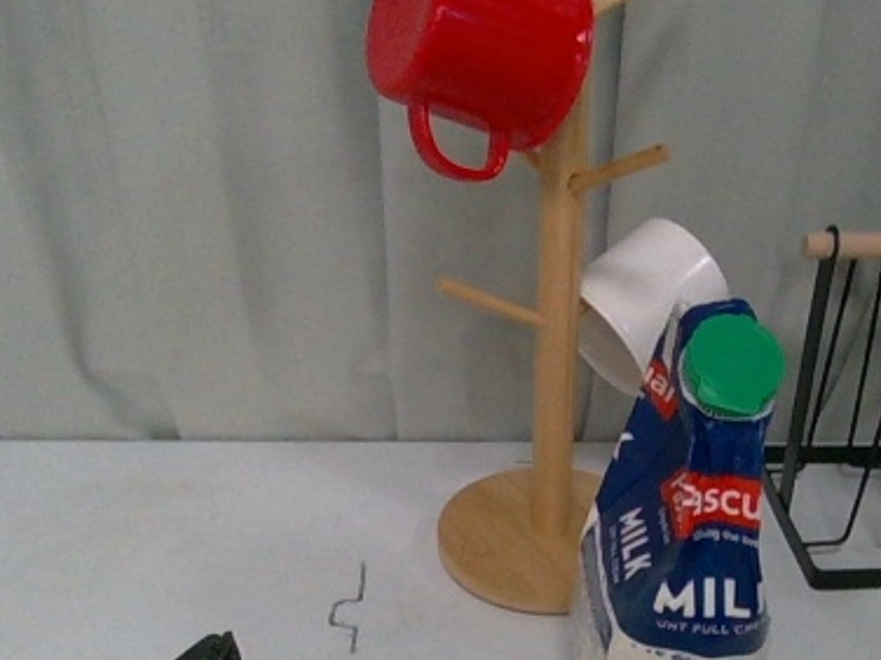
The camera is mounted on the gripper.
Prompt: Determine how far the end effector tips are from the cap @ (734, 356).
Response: 0.194 m.

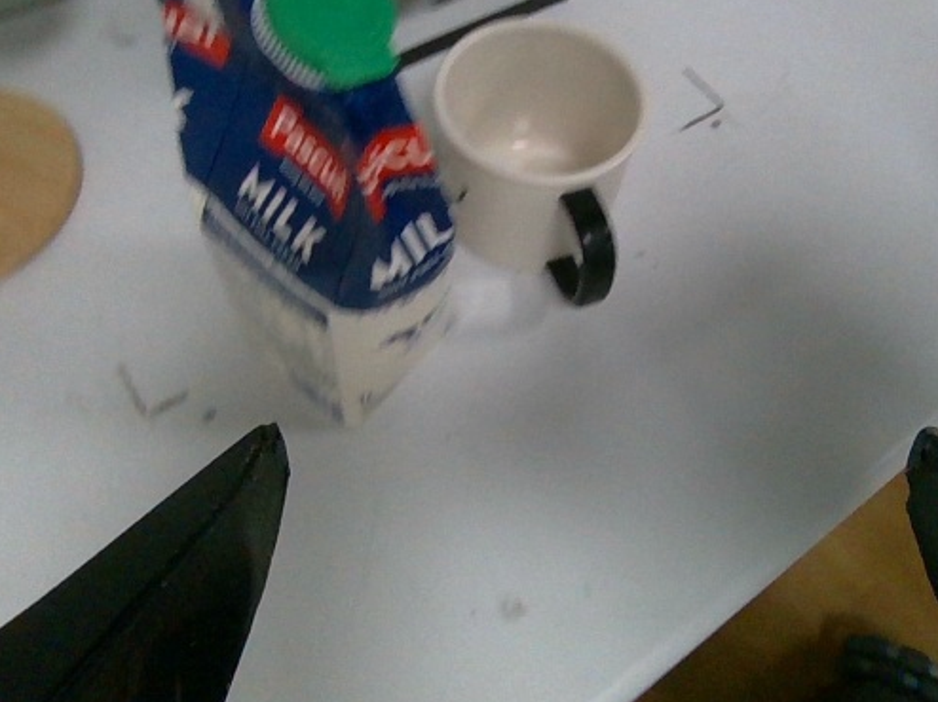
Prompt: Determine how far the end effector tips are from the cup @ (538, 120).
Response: 0.300 m.

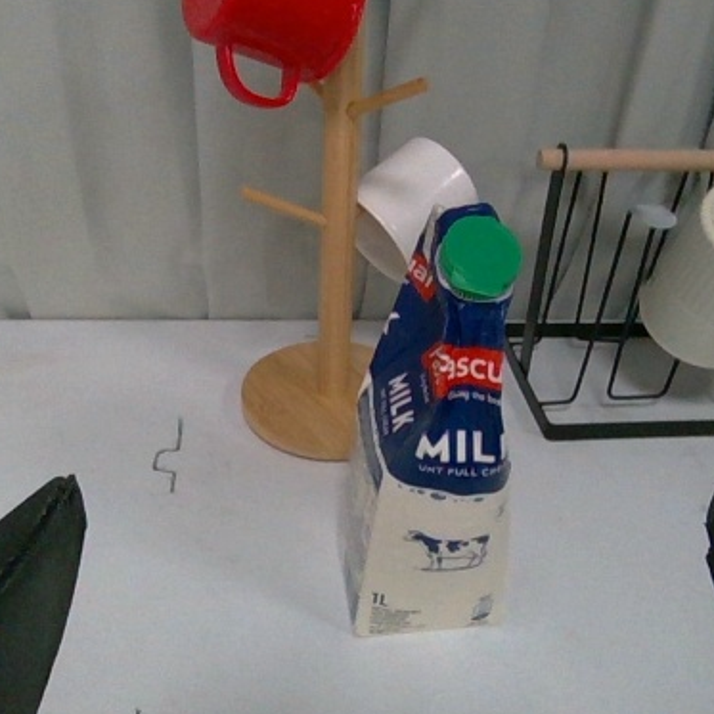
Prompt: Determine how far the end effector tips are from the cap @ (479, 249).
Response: 0.195 m.

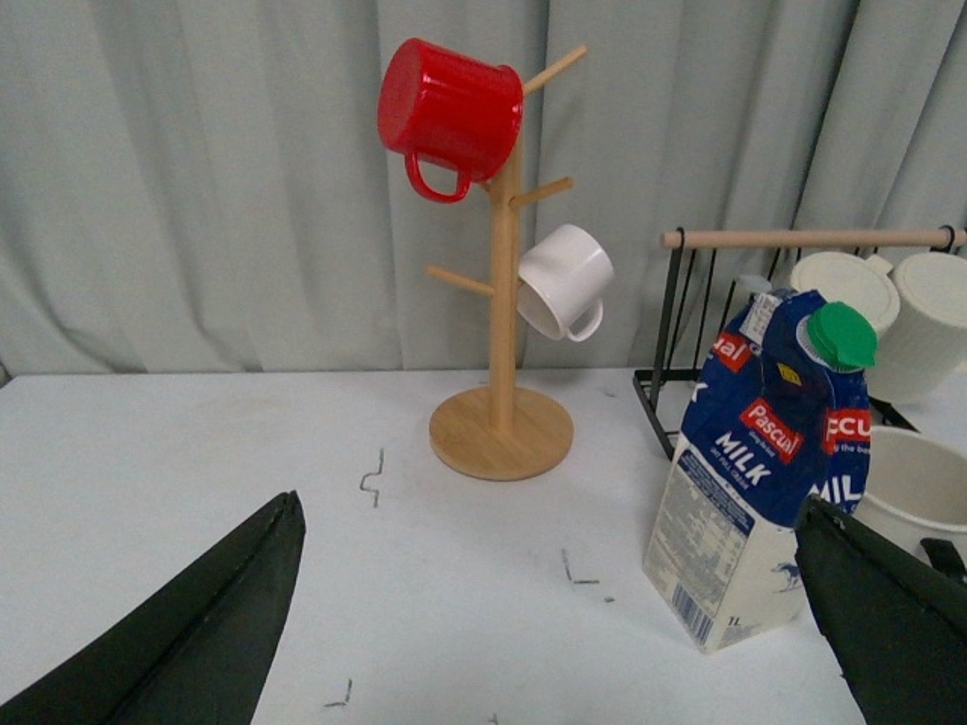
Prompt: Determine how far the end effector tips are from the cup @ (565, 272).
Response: 0.373 m.

